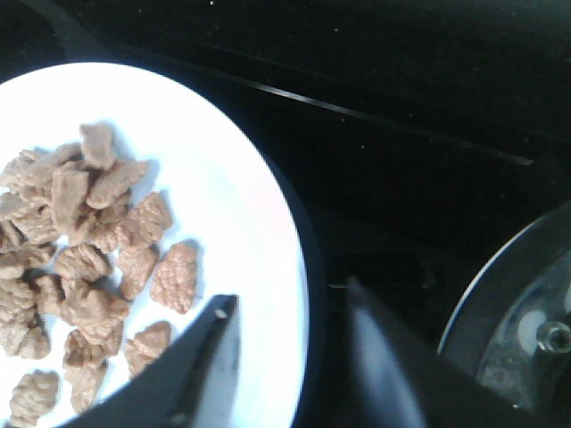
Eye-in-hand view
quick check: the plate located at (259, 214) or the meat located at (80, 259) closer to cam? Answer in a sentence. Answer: The plate sits closer.
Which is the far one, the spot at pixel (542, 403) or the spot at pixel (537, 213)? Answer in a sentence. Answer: That would be the spot at pixel (537, 213).
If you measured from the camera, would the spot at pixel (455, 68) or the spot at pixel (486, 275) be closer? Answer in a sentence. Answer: The closer one is the spot at pixel (486, 275).
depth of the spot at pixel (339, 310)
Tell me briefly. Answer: Around 15.7cm.
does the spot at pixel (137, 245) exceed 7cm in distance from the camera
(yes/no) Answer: Yes
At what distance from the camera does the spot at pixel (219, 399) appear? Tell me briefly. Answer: 8.3cm, roughly.
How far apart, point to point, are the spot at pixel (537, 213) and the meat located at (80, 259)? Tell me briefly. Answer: ~17.0cm
